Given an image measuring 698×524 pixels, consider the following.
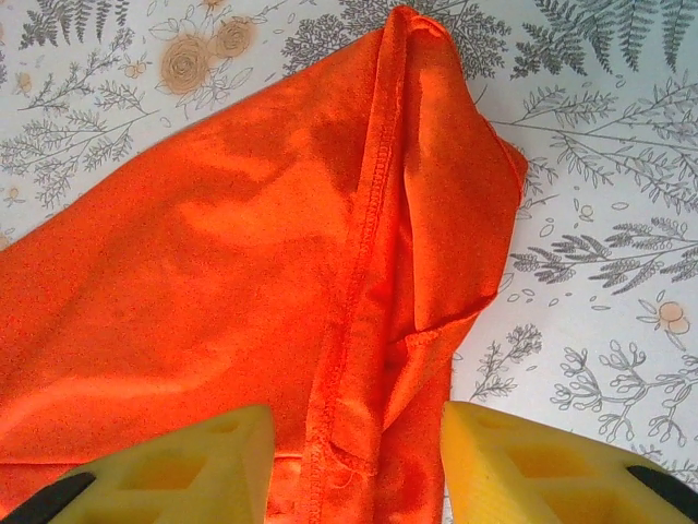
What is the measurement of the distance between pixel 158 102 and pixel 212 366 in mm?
197

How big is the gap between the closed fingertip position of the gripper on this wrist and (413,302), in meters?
0.155

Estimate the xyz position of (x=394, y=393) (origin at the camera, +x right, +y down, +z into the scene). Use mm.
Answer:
(22, 70, 226)

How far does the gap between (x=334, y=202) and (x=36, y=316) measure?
0.219 metres

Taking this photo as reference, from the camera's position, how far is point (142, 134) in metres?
0.314

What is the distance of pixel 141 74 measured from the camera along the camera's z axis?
1.040 ft

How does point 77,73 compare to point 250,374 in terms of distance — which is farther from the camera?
point 77,73

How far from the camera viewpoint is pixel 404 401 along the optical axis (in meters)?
0.225

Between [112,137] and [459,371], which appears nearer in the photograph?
[459,371]

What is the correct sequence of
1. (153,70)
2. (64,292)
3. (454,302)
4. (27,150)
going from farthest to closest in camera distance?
1. (27,150)
2. (153,70)
3. (64,292)
4. (454,302)

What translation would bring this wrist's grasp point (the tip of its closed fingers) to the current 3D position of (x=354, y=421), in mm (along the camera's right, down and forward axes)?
(0, 49, 132)

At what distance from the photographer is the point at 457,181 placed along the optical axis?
0.230 meters

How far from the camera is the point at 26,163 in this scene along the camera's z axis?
1.120 ft

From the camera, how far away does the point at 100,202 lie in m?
0.293

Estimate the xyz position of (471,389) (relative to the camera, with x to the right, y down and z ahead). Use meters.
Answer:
(0.069, 0.073, 0.245)

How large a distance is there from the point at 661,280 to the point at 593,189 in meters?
0.059

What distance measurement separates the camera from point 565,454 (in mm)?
69

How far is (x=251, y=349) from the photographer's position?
0.261 metres

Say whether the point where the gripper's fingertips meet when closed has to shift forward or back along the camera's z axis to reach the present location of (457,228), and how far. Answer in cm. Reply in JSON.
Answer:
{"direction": "forward", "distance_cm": 13.2}

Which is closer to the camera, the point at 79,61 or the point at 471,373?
the point at 471,373

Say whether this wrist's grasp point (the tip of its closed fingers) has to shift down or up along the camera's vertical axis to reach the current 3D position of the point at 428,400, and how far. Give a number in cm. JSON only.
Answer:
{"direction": "down", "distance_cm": 4.4}

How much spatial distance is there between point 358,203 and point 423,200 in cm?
4.0

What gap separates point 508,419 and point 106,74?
1.222 ft

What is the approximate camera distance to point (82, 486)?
6.1cm

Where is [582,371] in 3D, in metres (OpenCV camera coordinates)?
(0.126, 0.060, 0.230)

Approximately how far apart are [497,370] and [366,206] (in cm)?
12.0

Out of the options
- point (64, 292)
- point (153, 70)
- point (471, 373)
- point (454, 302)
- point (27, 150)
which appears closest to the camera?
point (454, 302)
